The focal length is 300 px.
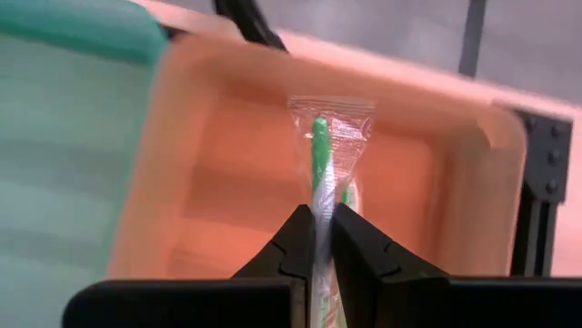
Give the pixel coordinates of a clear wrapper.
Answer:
[320,155]

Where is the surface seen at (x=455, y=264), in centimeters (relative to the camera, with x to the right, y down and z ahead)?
(10.2, 6.5, 18.8)

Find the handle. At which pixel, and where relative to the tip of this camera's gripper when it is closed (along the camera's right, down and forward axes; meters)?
[320, 205], offset (-0.003, -0.004, -0.010)

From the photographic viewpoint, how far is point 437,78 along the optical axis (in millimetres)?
207

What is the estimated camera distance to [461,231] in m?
0.189

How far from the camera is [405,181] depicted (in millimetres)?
197

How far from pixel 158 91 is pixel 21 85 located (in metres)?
0.082

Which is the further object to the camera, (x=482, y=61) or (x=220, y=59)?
(x=482, y=61)

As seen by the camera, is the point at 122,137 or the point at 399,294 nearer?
the point at 399,294

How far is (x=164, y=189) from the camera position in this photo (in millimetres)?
180

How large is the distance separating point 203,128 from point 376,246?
14.5 cm

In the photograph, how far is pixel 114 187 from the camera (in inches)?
6.98

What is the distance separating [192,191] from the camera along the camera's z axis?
184 millimetres

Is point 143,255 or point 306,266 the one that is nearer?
point 306,266

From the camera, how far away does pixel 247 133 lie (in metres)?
0.188

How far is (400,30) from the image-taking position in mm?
221

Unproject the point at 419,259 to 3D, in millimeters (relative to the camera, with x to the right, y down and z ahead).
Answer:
(28, 22, 66)

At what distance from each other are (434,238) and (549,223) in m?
0.090

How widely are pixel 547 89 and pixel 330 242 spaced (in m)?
0.242
